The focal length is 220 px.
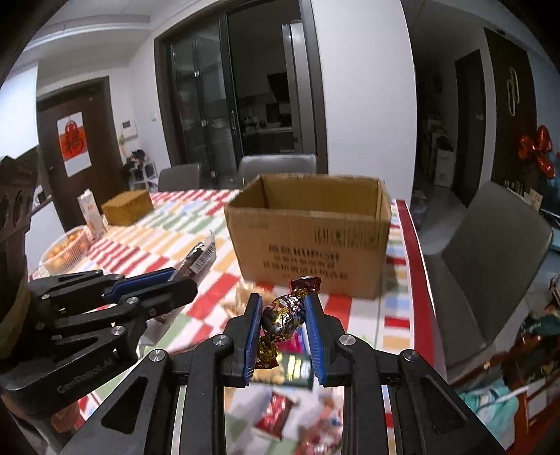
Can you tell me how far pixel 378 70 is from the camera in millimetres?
899

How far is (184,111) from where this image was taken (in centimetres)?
163.9

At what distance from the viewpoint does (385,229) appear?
234mm

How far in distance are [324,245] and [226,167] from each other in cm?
180.7

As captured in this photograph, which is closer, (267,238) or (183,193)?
(267,238)

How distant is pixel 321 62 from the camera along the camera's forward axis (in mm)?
991

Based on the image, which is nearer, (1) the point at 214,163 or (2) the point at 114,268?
(2) the point at 114,268

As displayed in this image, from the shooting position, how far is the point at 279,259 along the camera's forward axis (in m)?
0.323

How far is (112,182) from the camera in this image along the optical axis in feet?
5.739

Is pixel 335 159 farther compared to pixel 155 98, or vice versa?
pixel 155 98

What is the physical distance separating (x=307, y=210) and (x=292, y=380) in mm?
306

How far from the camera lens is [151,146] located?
1864 mm

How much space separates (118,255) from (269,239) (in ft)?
1.718

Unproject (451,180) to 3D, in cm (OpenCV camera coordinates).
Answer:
(264.7, -95.9, 252.8)

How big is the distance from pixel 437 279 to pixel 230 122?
5.729 ft

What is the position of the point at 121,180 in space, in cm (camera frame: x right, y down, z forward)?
(-180.7, -67.6, 185.3)

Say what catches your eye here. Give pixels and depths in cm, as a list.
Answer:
- foil-wrapped candy [283,311]: 11.1 cm

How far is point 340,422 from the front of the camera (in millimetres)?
164
